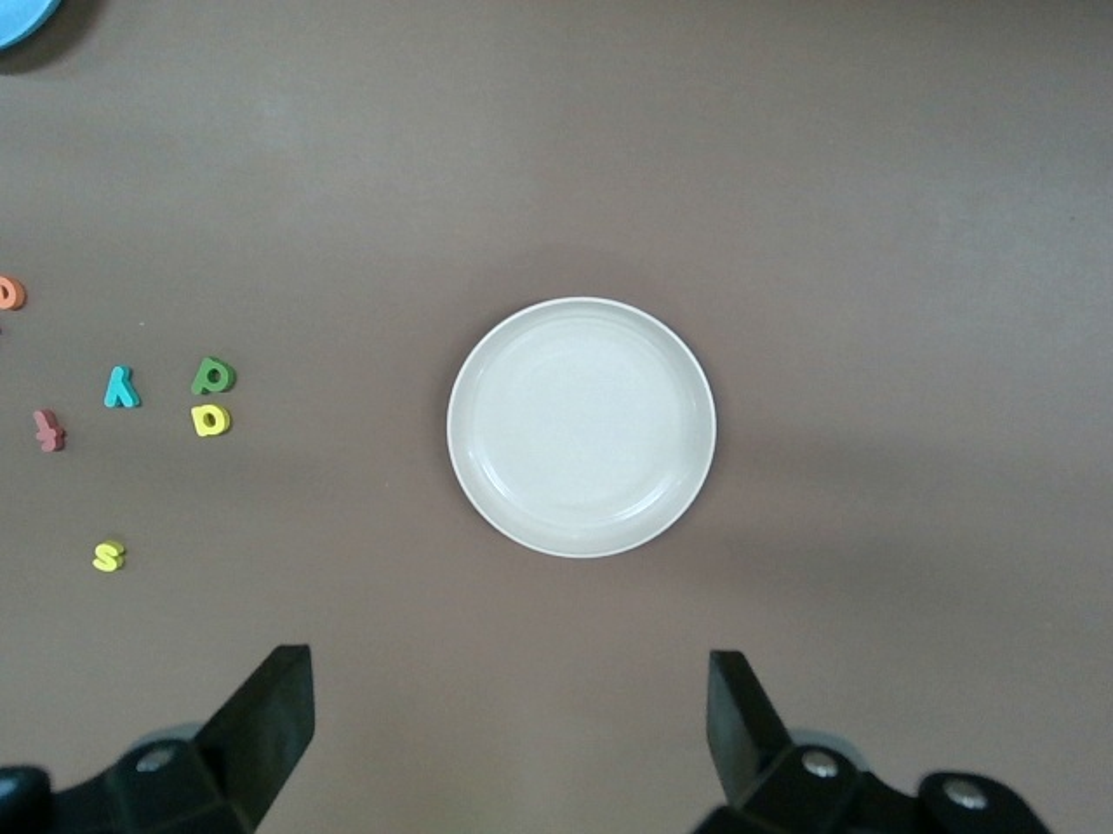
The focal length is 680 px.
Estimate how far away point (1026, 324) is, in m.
0.491
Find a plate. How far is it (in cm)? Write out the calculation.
Location: (581, 407)
Opposite edges: (447, 427), (715, 427)
Size in pixels = 715 − 447 = 268 px
Physical size ≈ 19.8 cm
Distance = focal length × physical size / size in pixels = 680 × 19.8 / 268 = 50.2 cm
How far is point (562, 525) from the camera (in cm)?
53.1
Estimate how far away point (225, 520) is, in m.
0.555
